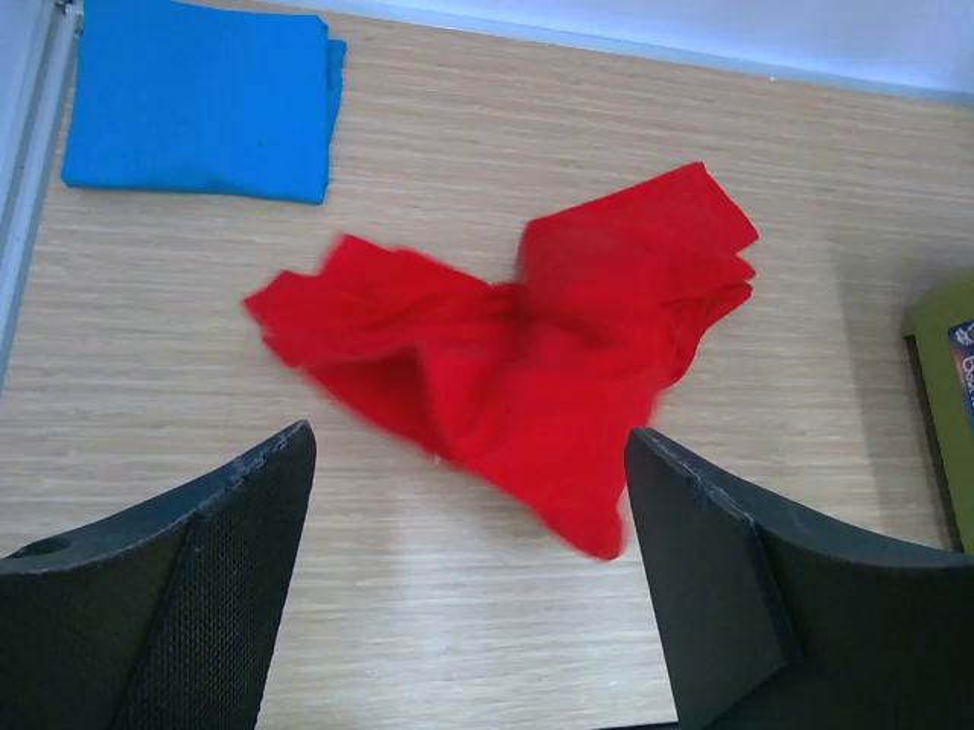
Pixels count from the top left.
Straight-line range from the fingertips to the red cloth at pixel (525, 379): 27.4 centimetres.
